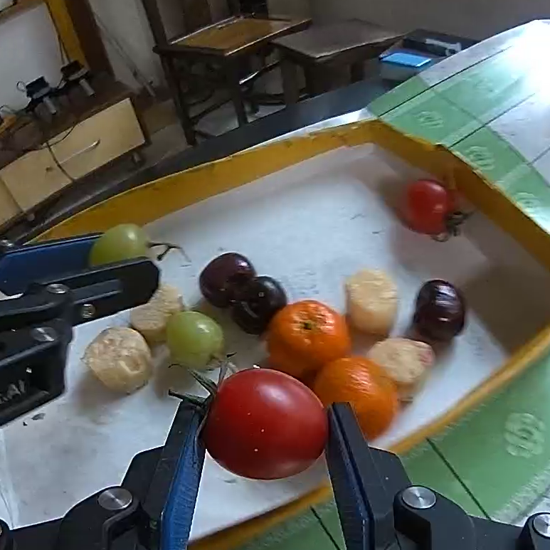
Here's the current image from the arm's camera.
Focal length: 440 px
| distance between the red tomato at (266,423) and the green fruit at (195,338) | 10.1 centimeters. |
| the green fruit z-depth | 19.8 centimeters. |
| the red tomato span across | 3.0 centimeters. |
